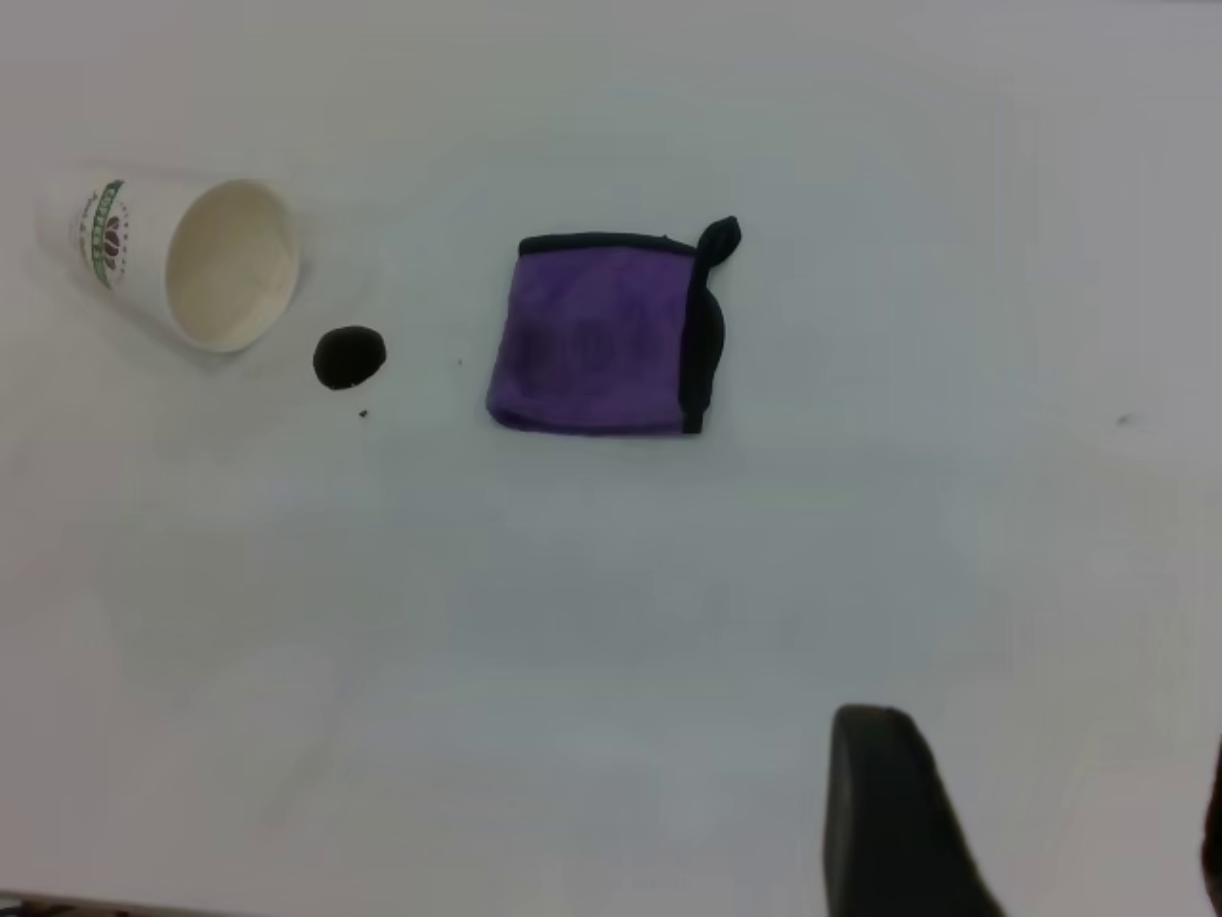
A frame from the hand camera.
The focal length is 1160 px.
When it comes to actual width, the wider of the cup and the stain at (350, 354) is the cup.
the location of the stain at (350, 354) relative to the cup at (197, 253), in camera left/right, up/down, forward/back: 7.2 cm to the right, 4.9 cm down and 1.9 cm forward
